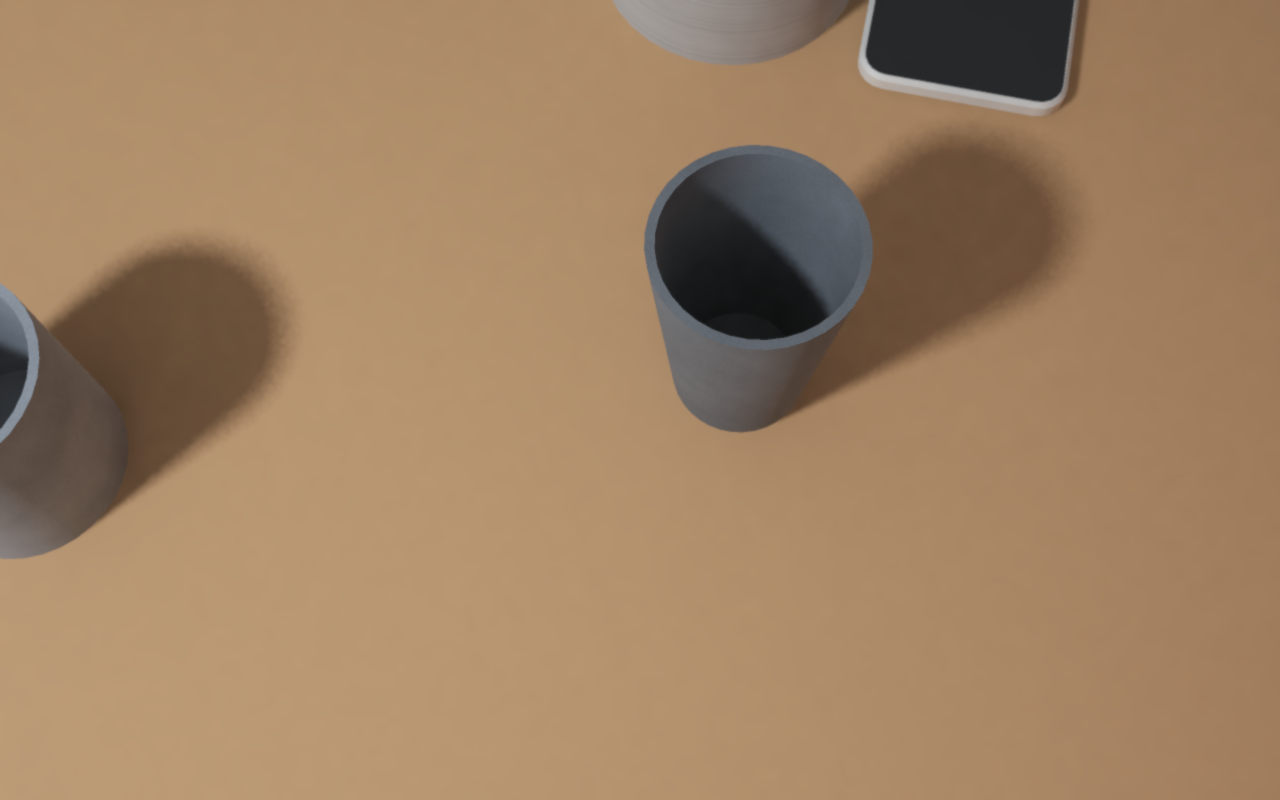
[request] Depth of the cup at [753, 278] from the viewer? Don't use digits.
[reply] forty-nine centimetres
[request] Which of pixel [32, 419] and pixel [887, 149] is at the front, depth-wise?
[reply] pixel [32, 419]
[request] How far does pixel [927, 36] lie from the point of view of this shot? Don't use digits.
[reply] fifty-five centimetres
[request] Which is at less depth: pixel [77, 497] or pixel [623, 5]?
[reply] pixel [77, 497]
[request] Range to pixel [486, 92]? Don't use digits.
[reply] fifty-five centimetres
[request] distance camera pixel [237, 133]
Don't use digits.
[reply] fifty-four centimetres
